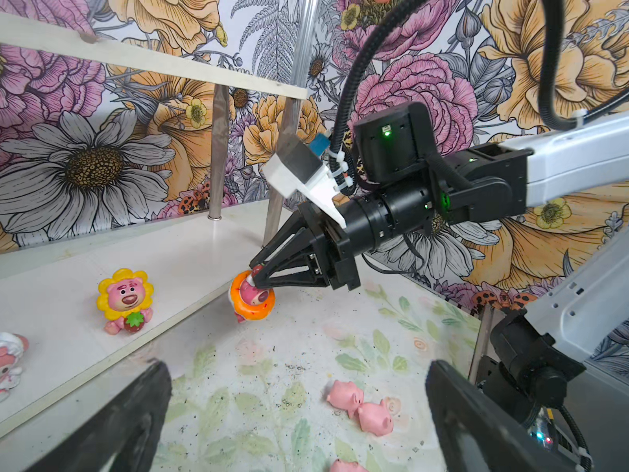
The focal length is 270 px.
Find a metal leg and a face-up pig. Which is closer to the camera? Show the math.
Metal leg: pixel (219, 138), depth ≈ 53.5 cm
Face-up pig: pixel (345, 397), depth ≈ 35.1 cm
Compare the depths: 35.1 < 53.5
Closer to the camera: face-up pig
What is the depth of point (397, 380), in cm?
42.0
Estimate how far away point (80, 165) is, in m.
0.54
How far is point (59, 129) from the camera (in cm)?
49.1
